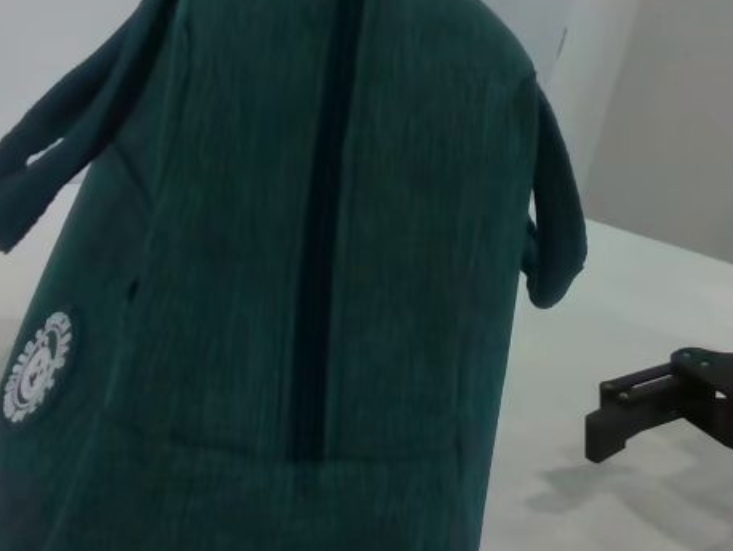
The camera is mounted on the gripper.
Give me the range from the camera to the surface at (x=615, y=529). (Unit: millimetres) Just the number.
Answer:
408
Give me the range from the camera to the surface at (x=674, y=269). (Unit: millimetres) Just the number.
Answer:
833
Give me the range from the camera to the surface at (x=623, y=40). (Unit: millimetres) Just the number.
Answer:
1549
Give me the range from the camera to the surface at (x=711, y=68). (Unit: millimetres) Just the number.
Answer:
1536
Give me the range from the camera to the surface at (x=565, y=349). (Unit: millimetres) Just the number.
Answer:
590
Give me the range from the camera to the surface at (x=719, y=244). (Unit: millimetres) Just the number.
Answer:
1588
